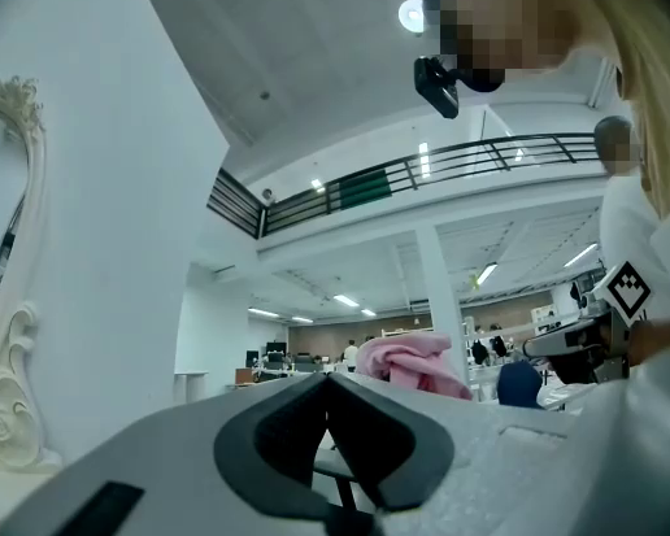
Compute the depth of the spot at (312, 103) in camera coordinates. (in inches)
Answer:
148.1 in
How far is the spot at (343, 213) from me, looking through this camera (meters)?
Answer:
2.699 m
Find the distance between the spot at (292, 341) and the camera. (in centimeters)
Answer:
732.7 cm
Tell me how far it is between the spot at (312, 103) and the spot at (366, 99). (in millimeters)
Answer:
1261 mm
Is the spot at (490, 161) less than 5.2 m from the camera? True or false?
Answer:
true
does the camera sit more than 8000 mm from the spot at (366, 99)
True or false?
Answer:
false
